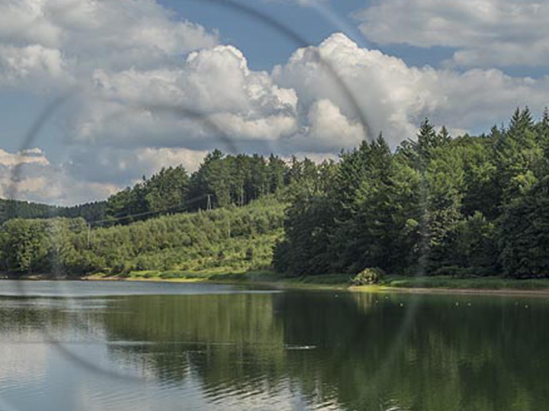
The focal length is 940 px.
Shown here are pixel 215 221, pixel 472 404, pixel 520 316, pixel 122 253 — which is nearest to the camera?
pixel 472 404

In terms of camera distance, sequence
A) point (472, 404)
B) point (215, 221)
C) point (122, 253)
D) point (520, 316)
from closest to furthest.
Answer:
point (472, 404), point (122, 253), point (215, 221), point (520, 316)

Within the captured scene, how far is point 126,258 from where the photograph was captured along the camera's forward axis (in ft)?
157

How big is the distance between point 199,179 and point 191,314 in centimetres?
2835

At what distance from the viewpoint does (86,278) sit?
2869 inches

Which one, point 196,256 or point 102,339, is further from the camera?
point 196,256

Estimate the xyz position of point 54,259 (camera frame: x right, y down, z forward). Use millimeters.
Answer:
(-4574, 1135, 19129)

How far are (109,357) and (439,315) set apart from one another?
35.2m

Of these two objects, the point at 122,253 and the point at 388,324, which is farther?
the point at 388,324

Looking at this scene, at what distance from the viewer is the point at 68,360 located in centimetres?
4244

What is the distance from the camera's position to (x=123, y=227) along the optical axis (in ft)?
134

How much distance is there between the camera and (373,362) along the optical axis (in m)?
41.7

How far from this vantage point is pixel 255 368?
39.6 m

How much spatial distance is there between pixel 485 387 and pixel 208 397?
1037 centimetres

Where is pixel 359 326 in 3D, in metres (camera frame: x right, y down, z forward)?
(5.21, 7.55, 59.64)

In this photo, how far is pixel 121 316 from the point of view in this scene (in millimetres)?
65985

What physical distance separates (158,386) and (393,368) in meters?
10.8

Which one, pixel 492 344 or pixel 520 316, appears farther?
pixel 520 316

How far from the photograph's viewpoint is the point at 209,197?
3912cm

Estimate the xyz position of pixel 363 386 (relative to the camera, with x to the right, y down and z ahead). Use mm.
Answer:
(3220, 6674, 35165)

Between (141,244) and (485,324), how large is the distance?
24.1m

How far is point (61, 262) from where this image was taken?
2248cm

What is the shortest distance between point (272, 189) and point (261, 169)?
2094cm
